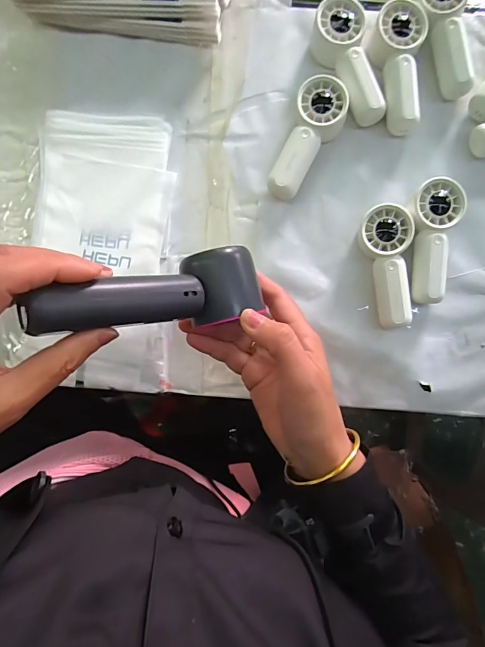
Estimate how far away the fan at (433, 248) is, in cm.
35.8
